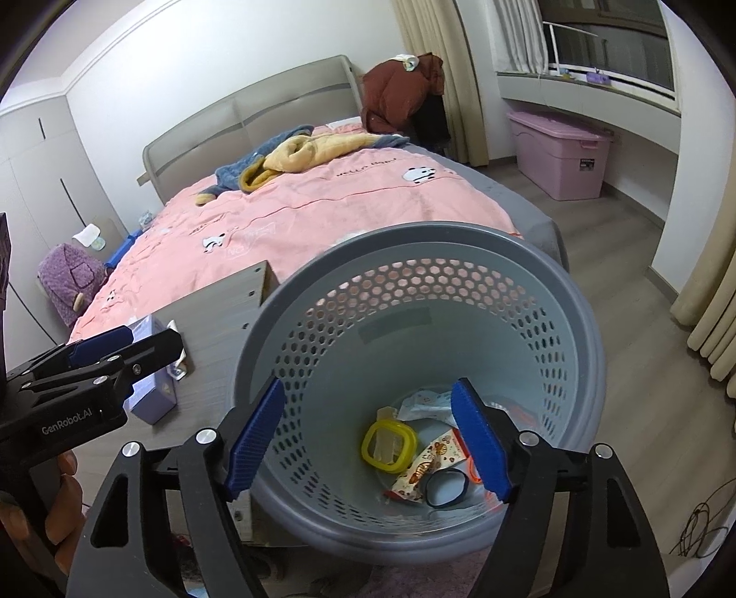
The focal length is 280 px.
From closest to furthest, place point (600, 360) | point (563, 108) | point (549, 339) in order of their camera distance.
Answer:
point (600, 360), point (549, 339), point (563, 108)

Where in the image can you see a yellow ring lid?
(389,446)

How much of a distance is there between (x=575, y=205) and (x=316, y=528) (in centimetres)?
187.8

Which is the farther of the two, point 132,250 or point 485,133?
point 485,133

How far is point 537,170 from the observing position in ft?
4.716

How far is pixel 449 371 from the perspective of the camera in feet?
1.204

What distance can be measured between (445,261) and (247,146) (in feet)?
7.238

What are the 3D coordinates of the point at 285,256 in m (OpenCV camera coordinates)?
(-0.144, -0.092, 0.478)

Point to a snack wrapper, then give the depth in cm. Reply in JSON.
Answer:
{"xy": [422, 468], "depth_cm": 30.2}

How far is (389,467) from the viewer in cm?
31.2

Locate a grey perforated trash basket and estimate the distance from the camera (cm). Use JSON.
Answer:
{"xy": [414, 258], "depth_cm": 27.3}

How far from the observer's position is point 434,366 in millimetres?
370

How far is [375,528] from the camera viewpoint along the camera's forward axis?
0.120 meters

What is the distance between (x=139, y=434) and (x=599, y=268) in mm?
1491

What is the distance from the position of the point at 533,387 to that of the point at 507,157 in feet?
7.220

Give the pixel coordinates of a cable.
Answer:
[694, 528]

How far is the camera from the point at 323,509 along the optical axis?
5.45 inches

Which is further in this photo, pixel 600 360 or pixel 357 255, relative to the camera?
pixel 357 255

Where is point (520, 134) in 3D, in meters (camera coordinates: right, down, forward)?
(1.005, -1.149, 1.408)

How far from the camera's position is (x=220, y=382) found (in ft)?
0.727

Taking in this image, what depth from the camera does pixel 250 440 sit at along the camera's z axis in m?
0.076
